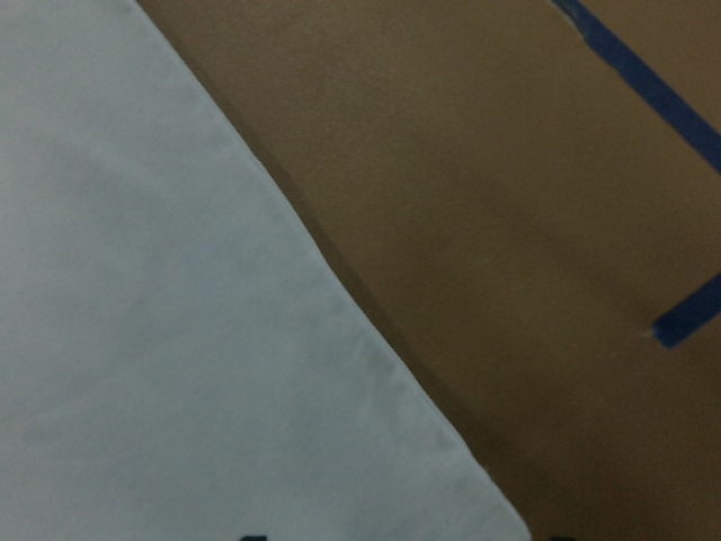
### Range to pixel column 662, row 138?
It's 19.0 centimeters away.

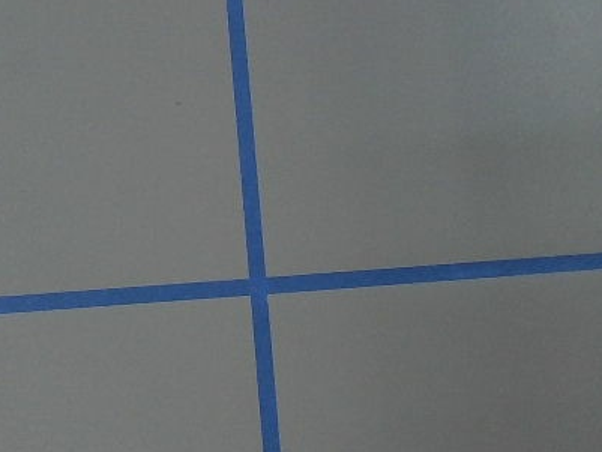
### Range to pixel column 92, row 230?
It's 40.8 centimeters away.

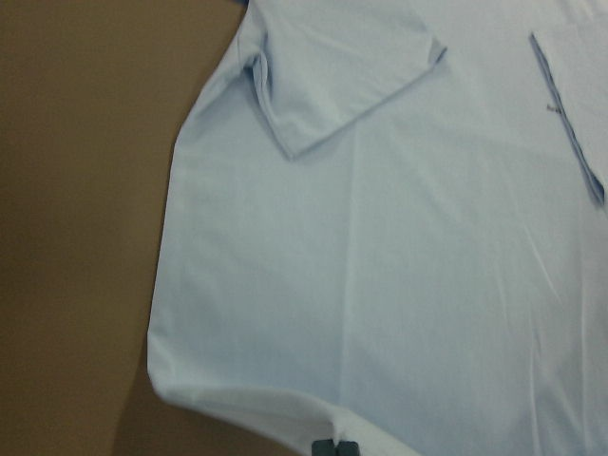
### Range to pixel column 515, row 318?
It's 39.0 centimeters away.

